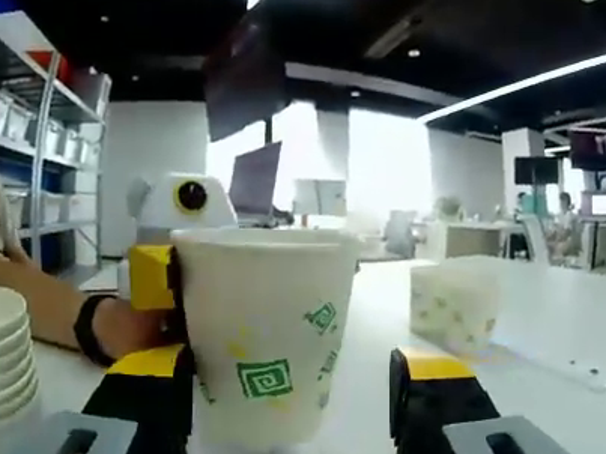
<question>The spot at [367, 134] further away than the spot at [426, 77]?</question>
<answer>yep</answer>
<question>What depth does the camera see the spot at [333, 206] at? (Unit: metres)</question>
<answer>roughly 4.89 meters</answer>
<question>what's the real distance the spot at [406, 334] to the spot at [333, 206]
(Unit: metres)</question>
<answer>roughly 4.53 meters</answer>
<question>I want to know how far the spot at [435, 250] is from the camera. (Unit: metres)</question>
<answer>roughly 3.94 meters</answer>
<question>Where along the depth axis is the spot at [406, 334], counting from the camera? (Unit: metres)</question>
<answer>roughly 0.39 meters</answer>
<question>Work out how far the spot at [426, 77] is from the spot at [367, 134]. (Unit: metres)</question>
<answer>roughly 1.52 meters</answer>
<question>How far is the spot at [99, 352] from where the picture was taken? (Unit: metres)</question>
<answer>roughly 0.23 meters</answer>
